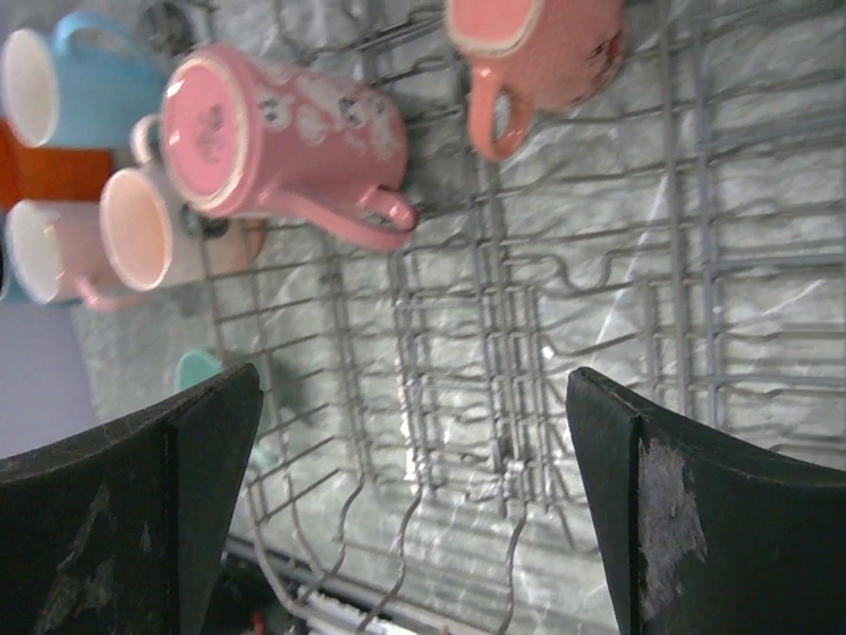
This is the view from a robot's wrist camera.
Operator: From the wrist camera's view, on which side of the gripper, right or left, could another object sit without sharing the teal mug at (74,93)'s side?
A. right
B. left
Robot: A
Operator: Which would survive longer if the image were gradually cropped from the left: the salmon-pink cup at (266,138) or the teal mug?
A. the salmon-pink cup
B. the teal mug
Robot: A
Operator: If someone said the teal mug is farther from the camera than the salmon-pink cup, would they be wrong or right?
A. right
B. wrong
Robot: A
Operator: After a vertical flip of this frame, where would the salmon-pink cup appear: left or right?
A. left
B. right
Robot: A
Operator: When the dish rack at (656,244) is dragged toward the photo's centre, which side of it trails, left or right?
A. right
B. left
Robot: A
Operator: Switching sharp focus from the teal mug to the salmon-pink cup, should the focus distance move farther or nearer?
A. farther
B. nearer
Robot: B
